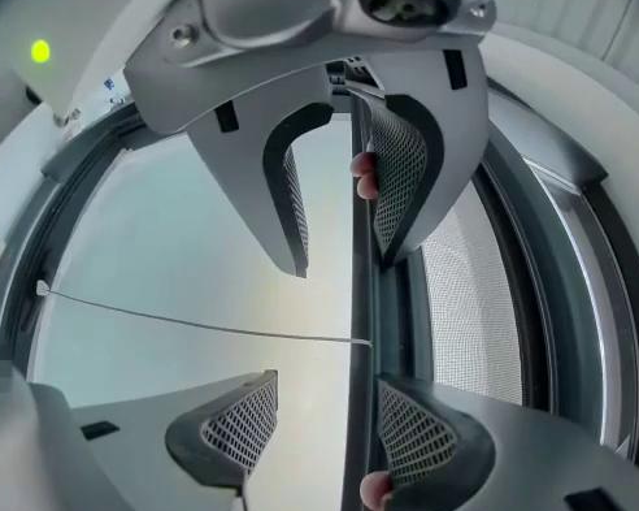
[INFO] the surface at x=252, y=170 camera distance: 6.7 centimetres
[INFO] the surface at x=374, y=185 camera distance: 11.9 centimetres
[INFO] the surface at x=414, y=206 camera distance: 8.9 centimetres
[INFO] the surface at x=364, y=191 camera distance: 12.3 centimetres
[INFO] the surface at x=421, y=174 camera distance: 7.8 centimetres
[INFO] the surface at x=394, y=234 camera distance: 10.5 centimetres
